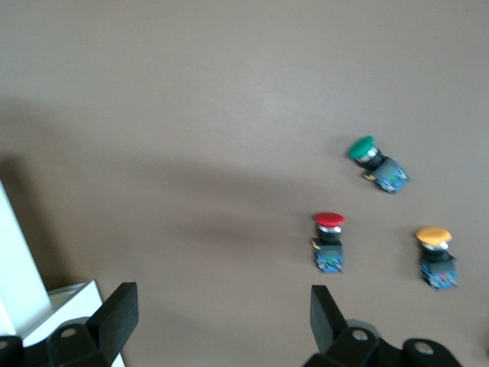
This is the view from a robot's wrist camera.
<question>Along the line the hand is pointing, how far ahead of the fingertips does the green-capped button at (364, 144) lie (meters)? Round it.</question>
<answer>Estimated 0.22 m.</answer>
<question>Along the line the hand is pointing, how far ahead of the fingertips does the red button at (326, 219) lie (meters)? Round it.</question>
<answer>Estimated 0.23 m.</answer>
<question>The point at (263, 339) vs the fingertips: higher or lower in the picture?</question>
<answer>The point at (263, 339) is lower in the picture.</answer>
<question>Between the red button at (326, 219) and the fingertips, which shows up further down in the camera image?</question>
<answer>The fingertips are further down in the camera image.</answer>
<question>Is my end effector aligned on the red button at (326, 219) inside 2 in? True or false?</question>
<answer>False.</answer>
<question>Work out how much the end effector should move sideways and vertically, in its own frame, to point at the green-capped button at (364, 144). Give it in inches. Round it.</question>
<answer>The in-plane displacement from the gripper axis to the green-capped button at (364, 144) amounts to 6 in to the right and 3 in up.</answer>
